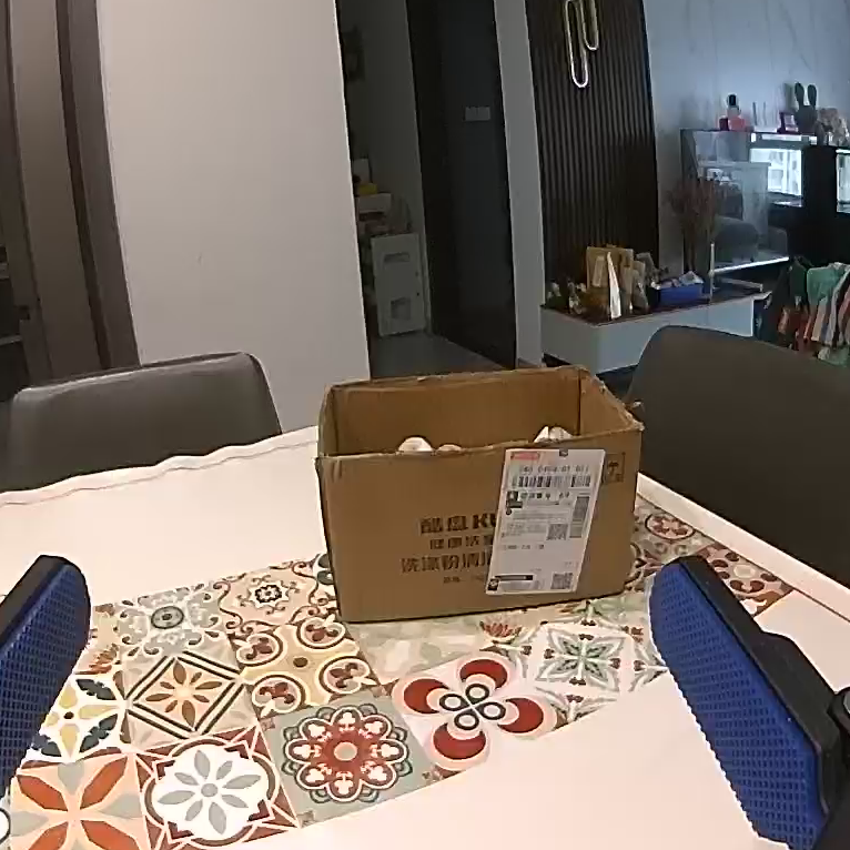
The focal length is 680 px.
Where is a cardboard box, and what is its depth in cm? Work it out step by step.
Position in the image: (473, 501)
Opposite edges: (321, 506), (636, 479)
Size in the image = √((636 − 321)² + (506 − 479)²) = 316 px
Physical size ≈ 22.8 cm
Distance from the camera = focal length × physical size ÷ size in the image = 680 × 22.8 ÷ 316 = 49.1 cm
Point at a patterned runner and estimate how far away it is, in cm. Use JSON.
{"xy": [200, 735], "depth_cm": 39.9}
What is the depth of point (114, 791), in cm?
34.8
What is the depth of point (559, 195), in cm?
274.1
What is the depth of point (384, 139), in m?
4.042
